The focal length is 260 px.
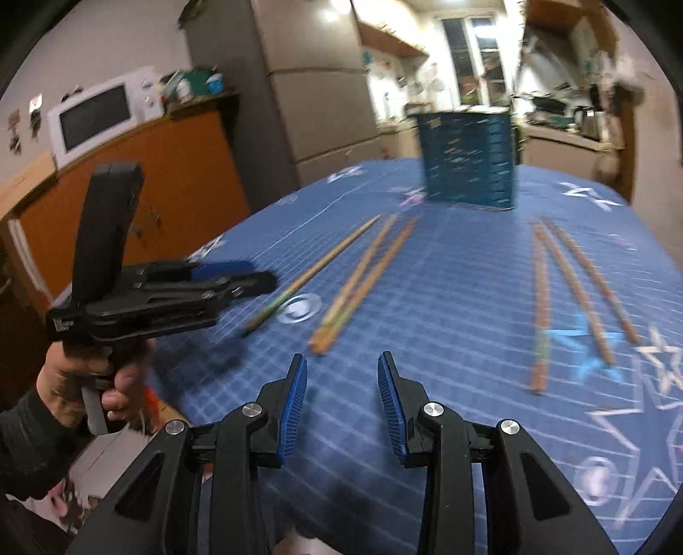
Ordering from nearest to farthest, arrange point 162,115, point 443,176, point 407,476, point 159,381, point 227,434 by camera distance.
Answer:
point 227,434 → point 407,476 → point 159,381 → point 443,176 → point 162,115

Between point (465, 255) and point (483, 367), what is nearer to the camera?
point (483, 367)

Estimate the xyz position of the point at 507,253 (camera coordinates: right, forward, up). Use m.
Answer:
(0.167, 0.224, 0.037)

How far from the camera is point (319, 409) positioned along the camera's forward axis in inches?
5.65

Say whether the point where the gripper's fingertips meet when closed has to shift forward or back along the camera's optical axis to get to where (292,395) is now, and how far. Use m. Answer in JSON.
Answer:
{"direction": "back", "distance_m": 0.039}

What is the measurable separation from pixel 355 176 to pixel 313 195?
0.482 feet

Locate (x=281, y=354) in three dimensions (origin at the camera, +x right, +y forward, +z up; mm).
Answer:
(-43, 186, -47)

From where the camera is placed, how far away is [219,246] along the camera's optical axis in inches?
16.30

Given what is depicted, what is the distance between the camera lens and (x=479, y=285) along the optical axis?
198 millimetres

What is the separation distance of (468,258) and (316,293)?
0.150m

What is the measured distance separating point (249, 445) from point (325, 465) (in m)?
0.071

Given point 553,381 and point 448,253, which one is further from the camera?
point 448,253

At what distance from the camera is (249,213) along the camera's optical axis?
3.315 feet

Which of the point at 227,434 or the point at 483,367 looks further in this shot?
the point at 483,367

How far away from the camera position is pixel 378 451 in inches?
4.53

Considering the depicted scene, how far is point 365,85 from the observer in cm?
94.8

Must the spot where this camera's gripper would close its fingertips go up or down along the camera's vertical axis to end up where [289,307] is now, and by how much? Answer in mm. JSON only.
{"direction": "up", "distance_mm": 22}

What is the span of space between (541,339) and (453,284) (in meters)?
0.090

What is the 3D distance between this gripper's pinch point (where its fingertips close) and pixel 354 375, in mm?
35

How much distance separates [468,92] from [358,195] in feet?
10.986

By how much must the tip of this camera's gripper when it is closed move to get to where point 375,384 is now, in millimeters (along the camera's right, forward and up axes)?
(20, 21, -20)

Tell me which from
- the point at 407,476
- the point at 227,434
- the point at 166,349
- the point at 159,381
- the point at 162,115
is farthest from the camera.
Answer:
the point at 162,115

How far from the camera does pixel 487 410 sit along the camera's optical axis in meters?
0.116

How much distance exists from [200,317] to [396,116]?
10.143 feet

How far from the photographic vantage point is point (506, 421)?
0.214 ft

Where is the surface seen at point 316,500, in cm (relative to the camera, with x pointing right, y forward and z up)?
(-1.2, 9.8, -10.2)

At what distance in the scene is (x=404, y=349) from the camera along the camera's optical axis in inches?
6.58
